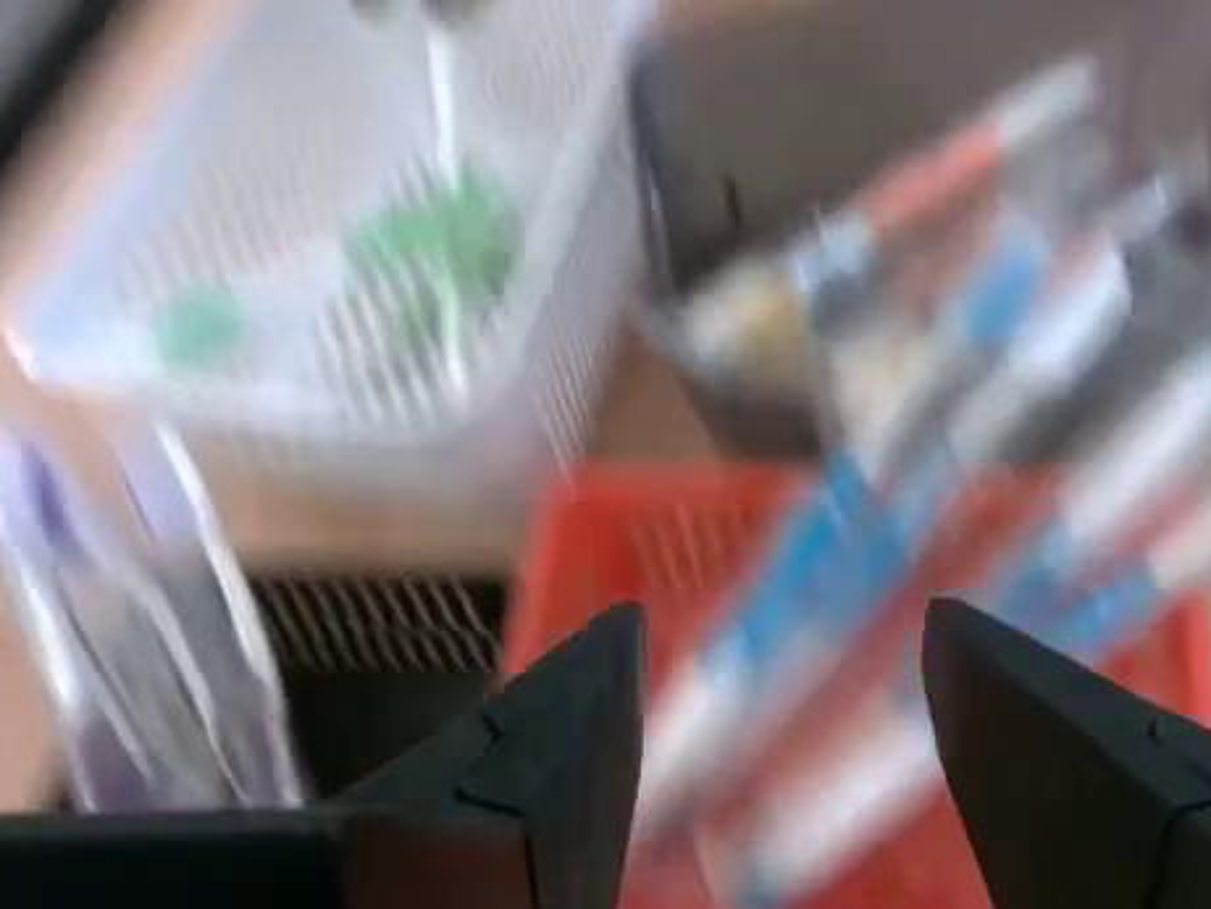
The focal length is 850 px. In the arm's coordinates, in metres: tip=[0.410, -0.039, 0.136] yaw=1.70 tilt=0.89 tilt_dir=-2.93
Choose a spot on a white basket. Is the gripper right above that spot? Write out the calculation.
White basket: pixel (292, 140)
Where the gripper would land: (792, 788)
Offset right in the picture: about -0.170 m
Offset up in the picture: about 0.227 m
Picture right, in the arm's axes = (cos(yaw), sin(yaw)) = (cos(1.70), sin(1.70)) = (-0.129, 0.992)
Picture up, in the arm's axes = (-sin(yaw), cos(yaw)) = (-0.992, -0.129)
Move = offset right * picture right + offset up * picture up = -0.170 * (-0.129, 0.992) + 0.227 * (-0.992, -0.129) = (-0.203, -0.198) m
New position = tip + move = (0.410, -0.039) + (-0.203, -0.198) = (0.207, -0.237) m
Length of the move = sqrt((-0.203)^2 + (-0.198)^2) = 0.284 m
Lined up (within 0.02 m)? 0.284 >= 0.02, so no
